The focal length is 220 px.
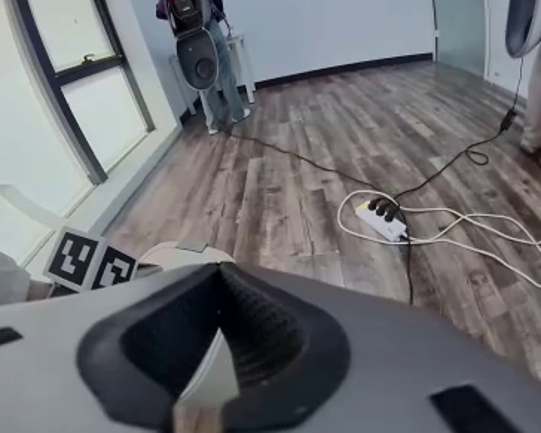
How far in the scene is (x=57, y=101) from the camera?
0.864 metres

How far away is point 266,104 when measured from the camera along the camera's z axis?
211.3cm

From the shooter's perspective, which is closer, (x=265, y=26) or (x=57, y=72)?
(x=57, y=72)

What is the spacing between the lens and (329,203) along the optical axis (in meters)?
1.029

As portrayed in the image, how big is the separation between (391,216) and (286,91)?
204.0 cm

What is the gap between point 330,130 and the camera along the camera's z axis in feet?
4.919

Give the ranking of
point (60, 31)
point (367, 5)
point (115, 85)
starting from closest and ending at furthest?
point (60, 31)
point (115, 85)
point (367, 5)

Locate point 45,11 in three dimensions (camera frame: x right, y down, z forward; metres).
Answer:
(-1.483, -1.303, 0.584)

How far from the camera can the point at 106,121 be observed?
1.417 meters

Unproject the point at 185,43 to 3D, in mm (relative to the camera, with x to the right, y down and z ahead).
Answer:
(-587, -1247, 1226)

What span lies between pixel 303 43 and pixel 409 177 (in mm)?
2200

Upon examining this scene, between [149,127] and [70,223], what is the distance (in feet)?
4.483

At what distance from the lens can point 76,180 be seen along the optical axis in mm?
1194

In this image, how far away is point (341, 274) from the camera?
79.0 centimetres

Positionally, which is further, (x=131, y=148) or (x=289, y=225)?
(x=131, y=148)

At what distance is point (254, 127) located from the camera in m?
1.746

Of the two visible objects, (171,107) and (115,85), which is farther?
(171,107)

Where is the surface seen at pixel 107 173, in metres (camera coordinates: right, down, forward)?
(-1.265, -0.280, 1.440)

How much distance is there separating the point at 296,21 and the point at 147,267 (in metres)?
2.902

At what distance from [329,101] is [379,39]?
1.375 metres

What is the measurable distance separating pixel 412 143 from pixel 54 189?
223.1cm

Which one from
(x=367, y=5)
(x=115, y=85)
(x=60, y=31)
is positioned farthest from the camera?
(x=367, y=5)

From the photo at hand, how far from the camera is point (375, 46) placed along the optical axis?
7.267 feet
